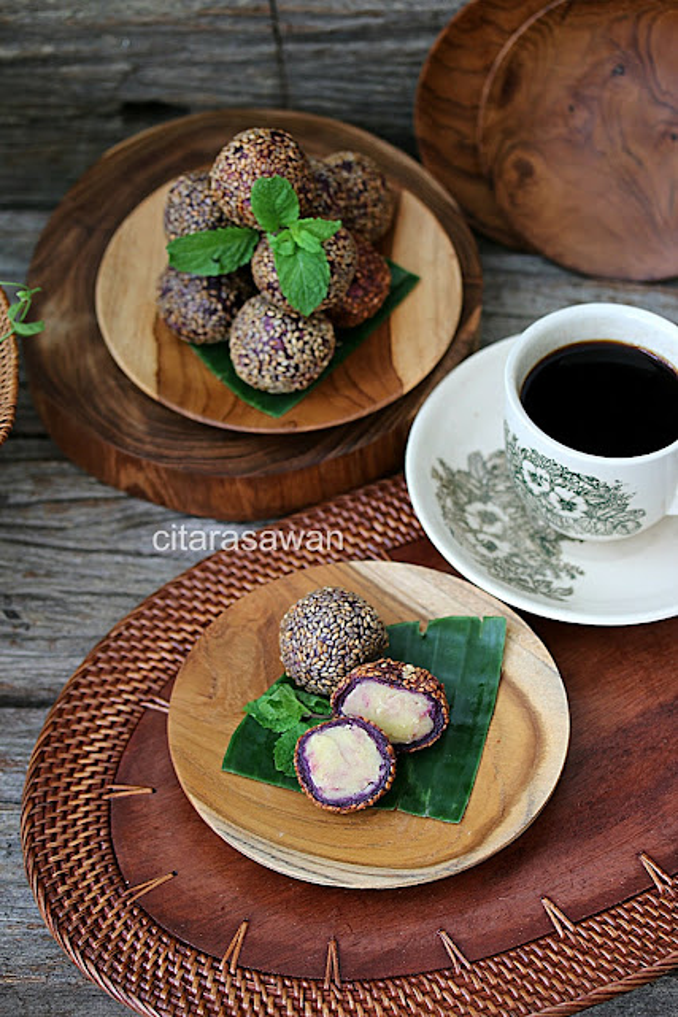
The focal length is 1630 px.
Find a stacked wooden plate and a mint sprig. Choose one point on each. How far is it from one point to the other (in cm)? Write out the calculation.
Stacked wooden plate: pixel (173, 390), depth ~ 78.7 cm
Mint sprig: pixel (281, 239), depth ~ 73.7 cm
Difference across the image ~ 8.4 cm
Depth difference = 78.7 - 73.7 = 5.0 cm
Total distance = sqrt(difference across the image**2 + depth difference**2) = sqrt(8.4**2 + 5.0**2) = 9.8 cm
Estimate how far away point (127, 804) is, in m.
0.68
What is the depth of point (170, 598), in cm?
74.0
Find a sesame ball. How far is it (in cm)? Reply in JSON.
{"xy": [329, 638], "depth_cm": 67.1}
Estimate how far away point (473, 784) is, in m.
0.66
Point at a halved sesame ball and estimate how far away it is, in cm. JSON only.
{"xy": [396, 701], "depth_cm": 66.1}
